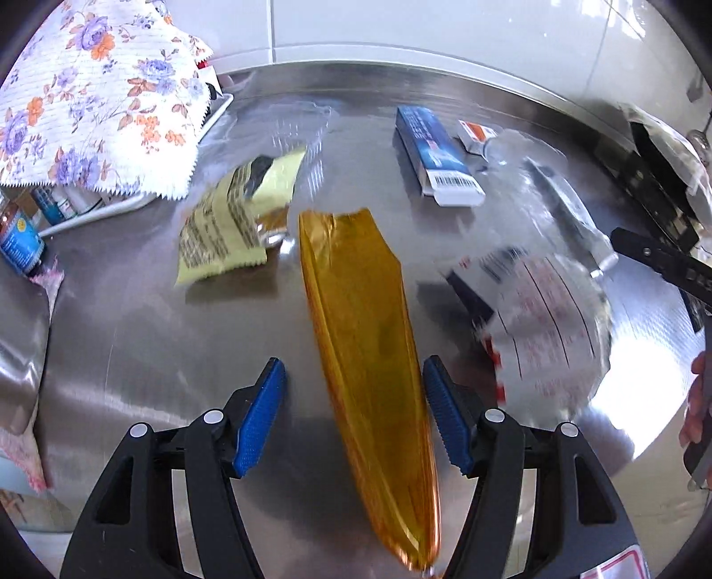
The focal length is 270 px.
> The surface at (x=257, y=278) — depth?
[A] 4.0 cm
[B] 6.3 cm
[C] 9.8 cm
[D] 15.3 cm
[D]
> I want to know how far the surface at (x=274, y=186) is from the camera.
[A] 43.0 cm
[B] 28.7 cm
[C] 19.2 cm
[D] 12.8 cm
[D]
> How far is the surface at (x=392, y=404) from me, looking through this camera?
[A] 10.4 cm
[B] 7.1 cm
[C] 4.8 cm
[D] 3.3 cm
[A]
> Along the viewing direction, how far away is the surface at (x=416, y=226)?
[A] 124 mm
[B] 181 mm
[B]
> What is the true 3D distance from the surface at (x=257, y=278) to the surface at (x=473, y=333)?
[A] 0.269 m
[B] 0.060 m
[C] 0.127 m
[C]
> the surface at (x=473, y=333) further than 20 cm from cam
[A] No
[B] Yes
[A]
